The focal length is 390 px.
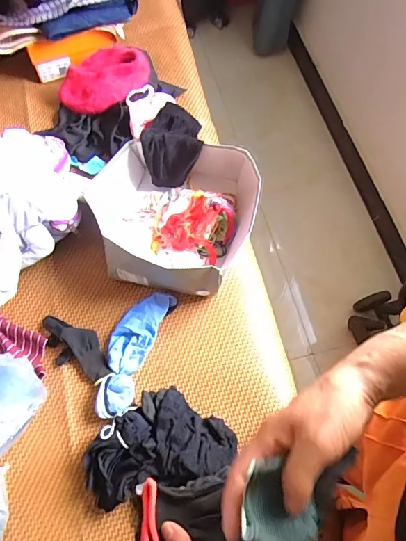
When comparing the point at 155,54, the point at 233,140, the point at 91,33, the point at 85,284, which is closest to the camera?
the point at 85,284

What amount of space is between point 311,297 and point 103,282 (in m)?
0.854

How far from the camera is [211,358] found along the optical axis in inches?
29.14

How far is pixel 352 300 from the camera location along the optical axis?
143.3 centimetres

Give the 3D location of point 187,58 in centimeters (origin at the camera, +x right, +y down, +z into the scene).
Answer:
(-4.4, -59.6, 109.4)

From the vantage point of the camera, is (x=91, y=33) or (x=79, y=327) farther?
(x=91, y=33)

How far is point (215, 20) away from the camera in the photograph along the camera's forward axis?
6.812 ft

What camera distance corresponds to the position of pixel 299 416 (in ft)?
0.980

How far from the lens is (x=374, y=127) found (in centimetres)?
145.6

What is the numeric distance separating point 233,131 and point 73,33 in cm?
100.9

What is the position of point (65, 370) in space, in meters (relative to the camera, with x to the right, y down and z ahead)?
(-0.254, 0.183, 0.726)

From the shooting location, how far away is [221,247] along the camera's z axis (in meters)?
0.809

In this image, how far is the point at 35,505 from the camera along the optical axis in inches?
25.24

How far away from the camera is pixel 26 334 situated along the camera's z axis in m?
0.738

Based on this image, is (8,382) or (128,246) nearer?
(8,382)

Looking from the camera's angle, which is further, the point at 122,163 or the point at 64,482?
the point at 122,163

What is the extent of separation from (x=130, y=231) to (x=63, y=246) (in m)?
0.139

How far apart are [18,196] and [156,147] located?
28.0 centimetres

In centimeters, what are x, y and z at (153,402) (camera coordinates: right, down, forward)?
(-8.4, 22.5, 67.4)

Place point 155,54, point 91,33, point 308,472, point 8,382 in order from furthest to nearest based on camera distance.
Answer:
1. point 155,54
2. point 91,33
3. point 8,382
4. point 308,472

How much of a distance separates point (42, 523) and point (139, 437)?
19.8 cm

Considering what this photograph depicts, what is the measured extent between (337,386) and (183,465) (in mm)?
394

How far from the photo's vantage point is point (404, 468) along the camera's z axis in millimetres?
393
